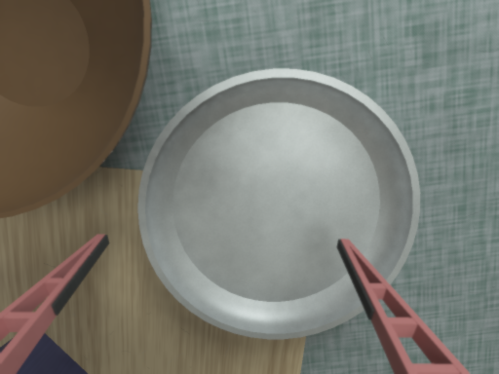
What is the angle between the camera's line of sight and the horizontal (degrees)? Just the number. 78
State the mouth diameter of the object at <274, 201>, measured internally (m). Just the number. 0.14
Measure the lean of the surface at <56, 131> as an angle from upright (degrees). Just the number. 53
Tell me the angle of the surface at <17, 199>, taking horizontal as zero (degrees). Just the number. 63
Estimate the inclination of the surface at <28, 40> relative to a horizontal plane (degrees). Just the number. 0
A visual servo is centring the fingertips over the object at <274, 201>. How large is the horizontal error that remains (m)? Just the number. 0.03
